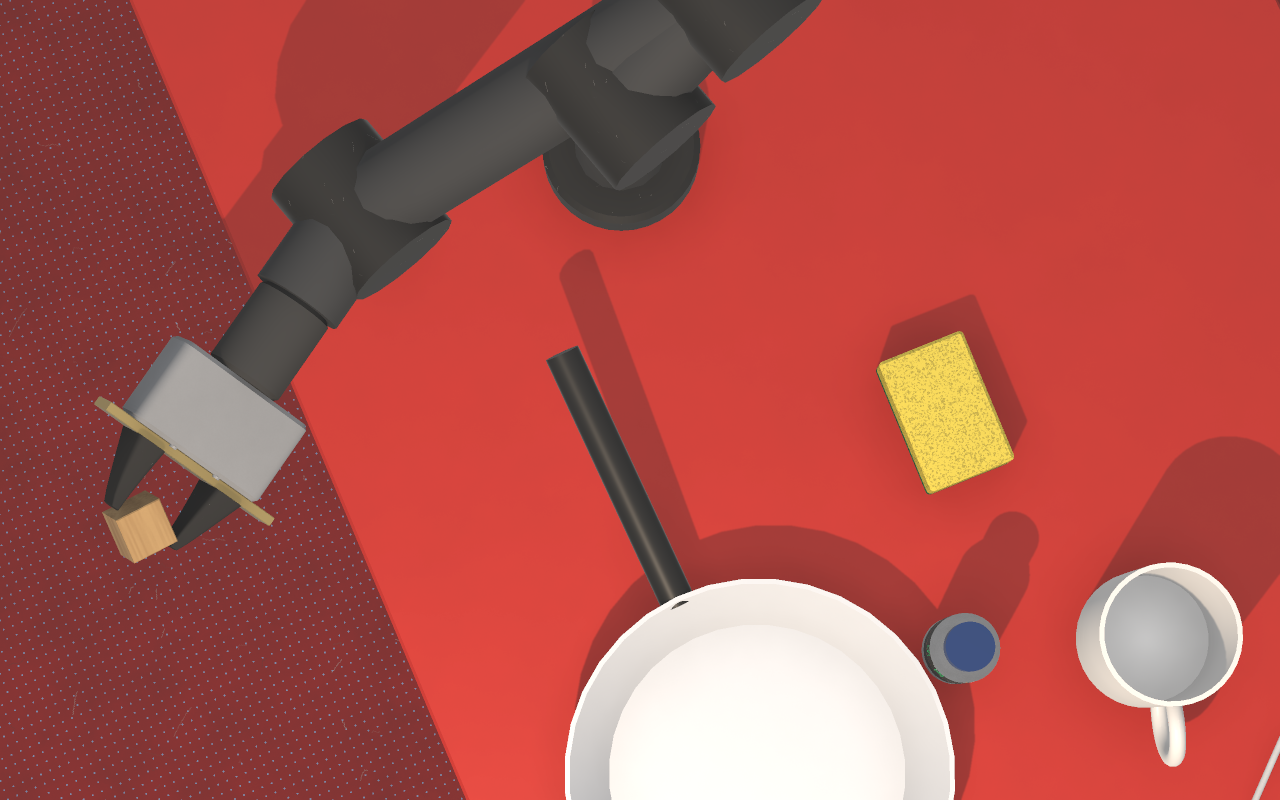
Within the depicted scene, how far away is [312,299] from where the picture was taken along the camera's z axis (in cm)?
186.6

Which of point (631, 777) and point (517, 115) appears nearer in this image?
point (517, 115)

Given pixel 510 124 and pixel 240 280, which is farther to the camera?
pixel 240 280

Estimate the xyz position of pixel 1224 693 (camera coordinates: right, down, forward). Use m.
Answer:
(0.368, 0.185, 1.941)

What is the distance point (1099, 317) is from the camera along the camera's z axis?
1966 mm

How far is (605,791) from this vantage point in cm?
192.5

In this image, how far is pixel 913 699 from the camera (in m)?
1.913

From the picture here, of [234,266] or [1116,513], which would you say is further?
[234,266]

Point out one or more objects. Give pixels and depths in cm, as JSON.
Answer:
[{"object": "mug", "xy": [1160, 644], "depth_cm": 194.0}, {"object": "bottle", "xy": [961, 648], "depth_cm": 185.4}]

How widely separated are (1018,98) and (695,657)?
41.5cm

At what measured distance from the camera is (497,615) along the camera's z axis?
1945mm

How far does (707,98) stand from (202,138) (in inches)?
14.89

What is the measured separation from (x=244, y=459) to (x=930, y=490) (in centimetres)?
42.6

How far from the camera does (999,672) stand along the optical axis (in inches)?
76.45

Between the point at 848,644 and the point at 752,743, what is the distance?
8.7 cm

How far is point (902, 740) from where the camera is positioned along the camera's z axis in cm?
193.2

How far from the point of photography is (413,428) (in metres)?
1.958

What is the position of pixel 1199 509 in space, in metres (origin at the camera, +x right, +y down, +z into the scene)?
(0.355, 0.069, 1.953)
